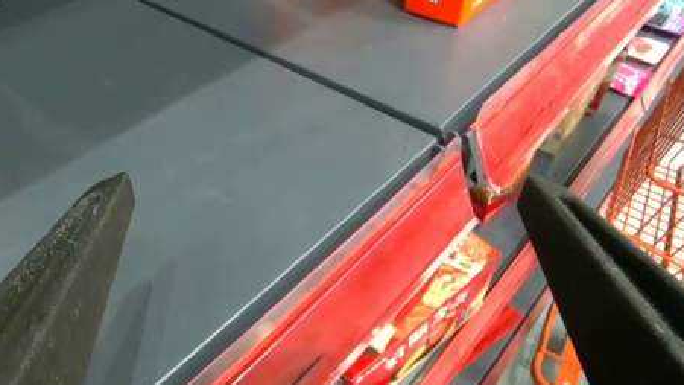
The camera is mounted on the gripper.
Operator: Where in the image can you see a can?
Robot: Not found
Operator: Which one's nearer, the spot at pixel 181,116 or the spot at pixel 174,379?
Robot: The spot at pixel 174,379
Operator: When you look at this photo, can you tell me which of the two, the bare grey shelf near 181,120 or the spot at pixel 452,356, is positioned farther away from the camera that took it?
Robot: The spot at pixel 452,356
